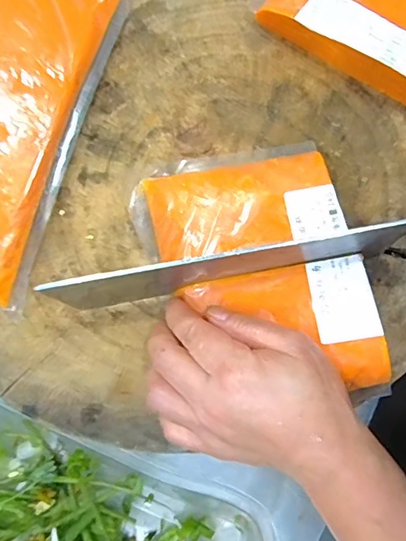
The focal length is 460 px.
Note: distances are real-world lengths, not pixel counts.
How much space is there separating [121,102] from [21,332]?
0.184 metres

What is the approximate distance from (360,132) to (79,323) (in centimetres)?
24.7

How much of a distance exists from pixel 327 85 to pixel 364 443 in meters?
0.258

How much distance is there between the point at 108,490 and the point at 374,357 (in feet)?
0.778

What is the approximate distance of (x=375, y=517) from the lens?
0.763 feet

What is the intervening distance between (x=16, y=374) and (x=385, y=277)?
0.256 m

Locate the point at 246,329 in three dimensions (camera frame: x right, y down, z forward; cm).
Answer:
(2.6, 3.4, 26.8)

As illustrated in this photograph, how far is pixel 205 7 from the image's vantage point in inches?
14.56

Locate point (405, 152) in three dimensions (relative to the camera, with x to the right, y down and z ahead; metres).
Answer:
(0.153, -0.089, 0.332)

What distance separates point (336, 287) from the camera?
0.935ft

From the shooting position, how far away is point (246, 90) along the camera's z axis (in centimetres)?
35.1

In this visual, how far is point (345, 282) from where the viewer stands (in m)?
0.285

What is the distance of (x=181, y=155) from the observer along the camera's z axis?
0.344m

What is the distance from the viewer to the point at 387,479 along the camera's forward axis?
23.8cm

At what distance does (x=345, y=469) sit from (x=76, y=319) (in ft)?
0.630

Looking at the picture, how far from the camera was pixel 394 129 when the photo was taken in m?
0.336

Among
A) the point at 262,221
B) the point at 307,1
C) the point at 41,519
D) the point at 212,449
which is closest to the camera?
the point at 212,449

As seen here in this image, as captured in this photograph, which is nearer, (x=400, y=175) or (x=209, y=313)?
(x=209, y=313)

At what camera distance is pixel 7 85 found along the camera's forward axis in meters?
0.337

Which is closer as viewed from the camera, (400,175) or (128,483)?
(400,175)

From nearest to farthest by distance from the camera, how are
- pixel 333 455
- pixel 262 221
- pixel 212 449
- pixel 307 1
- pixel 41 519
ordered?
pixel 333 455 < pixel 212 449 < pixel 262 221 < pixel 307 1 < pixel 41 519

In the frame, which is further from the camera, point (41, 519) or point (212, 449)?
point (41, 519)

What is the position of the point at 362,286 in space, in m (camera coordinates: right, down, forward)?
(0.101, 0.010, 0.283)
